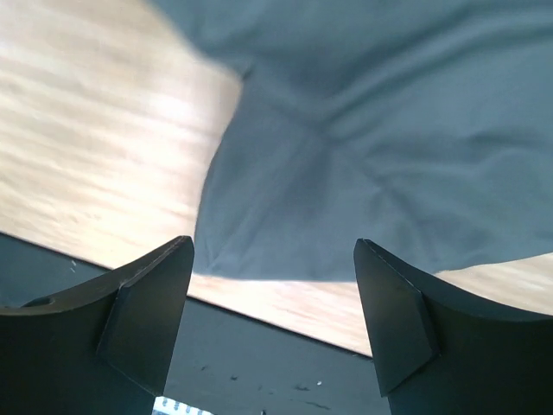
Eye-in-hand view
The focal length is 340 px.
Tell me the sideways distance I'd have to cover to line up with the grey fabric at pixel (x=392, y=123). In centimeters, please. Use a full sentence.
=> Relative to the jaws, the side-to-side position of the grey fabric at pixel (x=392, y=123) is 7.0 centimeters to the right.
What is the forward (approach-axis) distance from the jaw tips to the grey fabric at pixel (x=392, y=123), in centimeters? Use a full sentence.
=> The approach depth from the fingertips to the grey fabric at pixel (x=392, y=123) is about 8.4 centimeters.
